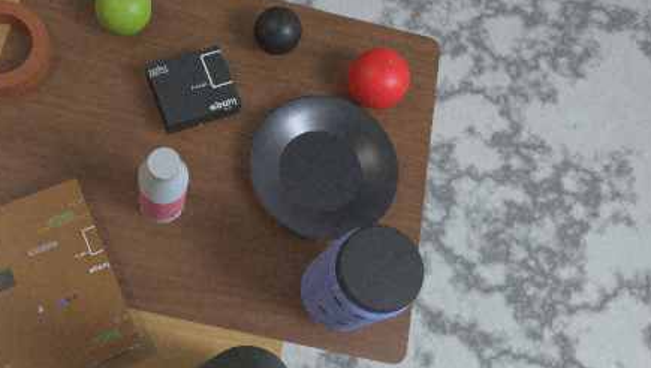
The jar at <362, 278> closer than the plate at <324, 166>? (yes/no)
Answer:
yes
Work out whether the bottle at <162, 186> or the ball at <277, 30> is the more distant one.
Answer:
the ball
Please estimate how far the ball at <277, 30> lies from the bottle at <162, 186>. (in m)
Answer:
approx. 0.246 meters
